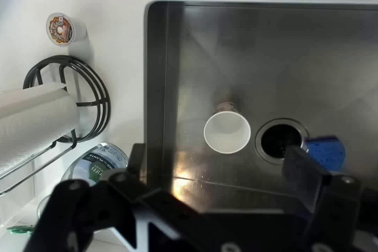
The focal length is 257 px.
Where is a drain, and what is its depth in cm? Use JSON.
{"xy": [279, 140], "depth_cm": 60.1}
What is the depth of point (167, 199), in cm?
9.3
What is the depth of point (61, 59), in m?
0.442
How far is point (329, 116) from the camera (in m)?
0.546
